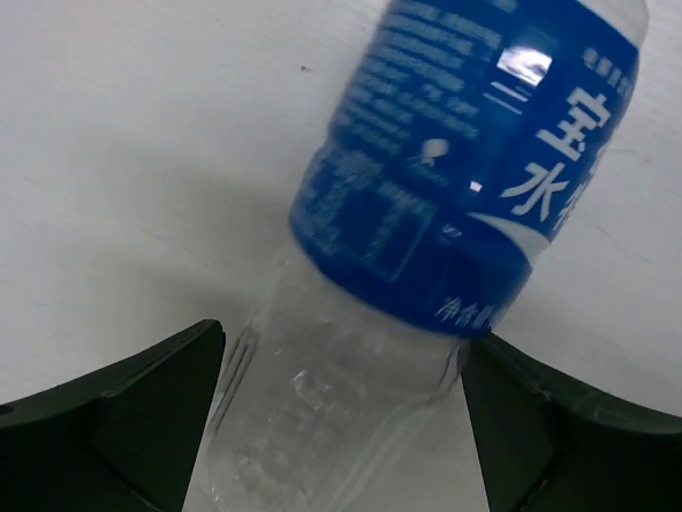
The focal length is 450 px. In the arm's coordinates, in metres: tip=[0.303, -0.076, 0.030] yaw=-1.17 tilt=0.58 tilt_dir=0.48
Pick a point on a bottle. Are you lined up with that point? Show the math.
Bottle: pixel (482, 108)
Spot straight below the gripper: (338, 329)
Gap right in the image ≈ 0.035 m
Gap up in the image ≈ 0.067 m
Image right, in the arm's axes = (cos(yaw), sin(yaw)) = (cos(-1.17), sin(-1.17)) = (0.390, -0.921)
Image up, in the arm's axes = (-sin(yaw), cos(yaw)) = (0.921, 0.390)
Move = gap right × image right + gap up × image up = 0.035 × (0.390, -0.921) + 0.067 × (0.921, 0.390) = (0.075, -0.006) m
Target = tip + move = (0.303, -0.076) + (0.075, -0.006) = (0.378, -0.082) m
Length of the move = √(0.075² + (-0.006)²) = 0.075 m
Lined up (within 0.02 m)? 0.075 ≥ 0.02, so no
